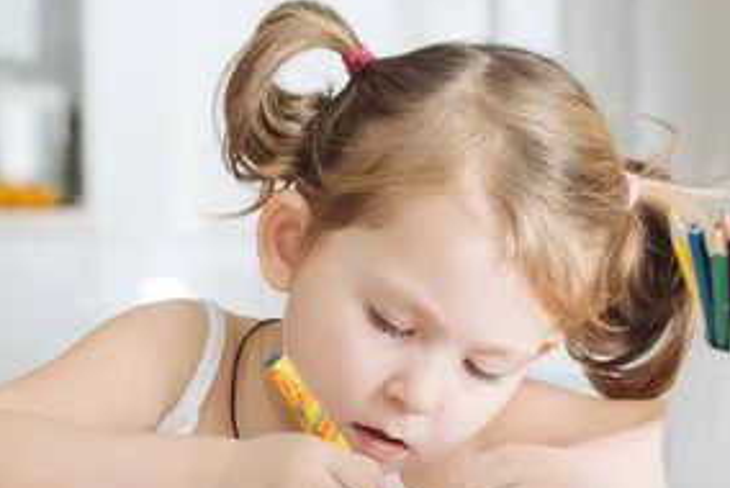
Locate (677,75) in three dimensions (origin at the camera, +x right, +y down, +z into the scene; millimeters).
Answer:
(497, -268, 3132)

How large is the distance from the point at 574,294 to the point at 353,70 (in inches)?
8.9

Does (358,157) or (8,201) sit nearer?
(358,157)

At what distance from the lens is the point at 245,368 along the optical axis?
1.40 metres

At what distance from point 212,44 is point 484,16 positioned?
2.05 ft

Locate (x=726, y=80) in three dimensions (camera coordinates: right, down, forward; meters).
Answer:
(0.52, -0.23, 2.83)

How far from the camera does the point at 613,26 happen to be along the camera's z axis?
11.9ft

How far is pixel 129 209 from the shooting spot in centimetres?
388

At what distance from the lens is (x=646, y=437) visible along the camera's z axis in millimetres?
1113

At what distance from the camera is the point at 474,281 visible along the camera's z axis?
3.71 feet

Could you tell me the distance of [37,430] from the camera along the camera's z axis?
1.07 meters

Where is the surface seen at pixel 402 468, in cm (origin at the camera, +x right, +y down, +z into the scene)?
(2, 15, 131)

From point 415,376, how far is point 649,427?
142mm

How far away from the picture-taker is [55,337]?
12.3 ft

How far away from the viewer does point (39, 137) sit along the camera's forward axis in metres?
3.96

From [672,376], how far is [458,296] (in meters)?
0.31

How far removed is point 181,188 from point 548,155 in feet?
8.96

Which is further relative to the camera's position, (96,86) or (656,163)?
(96,86)

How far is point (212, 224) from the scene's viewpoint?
12.7ft

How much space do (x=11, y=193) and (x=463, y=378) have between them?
2745 mm

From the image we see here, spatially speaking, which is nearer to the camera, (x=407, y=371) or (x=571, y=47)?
(x=407, y=371)
